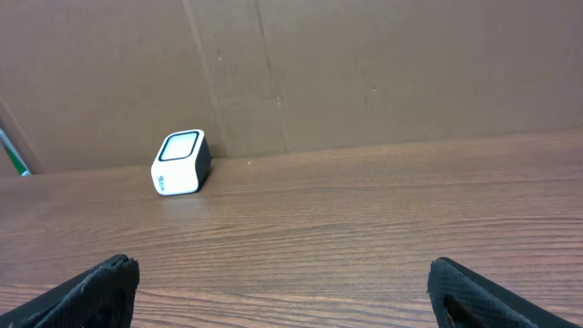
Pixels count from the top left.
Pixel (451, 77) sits fifty-three centimetres from the camera.
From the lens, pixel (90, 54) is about sixty-seven centimetres away.
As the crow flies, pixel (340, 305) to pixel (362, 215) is fifteen centimetres.
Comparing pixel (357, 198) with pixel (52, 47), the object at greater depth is pixel (52, 47).
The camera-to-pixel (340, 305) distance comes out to twenty-nine centimetres.
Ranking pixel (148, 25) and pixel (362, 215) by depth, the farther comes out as pixel (148, 25).
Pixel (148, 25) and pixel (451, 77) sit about sixty centimetres from each other.
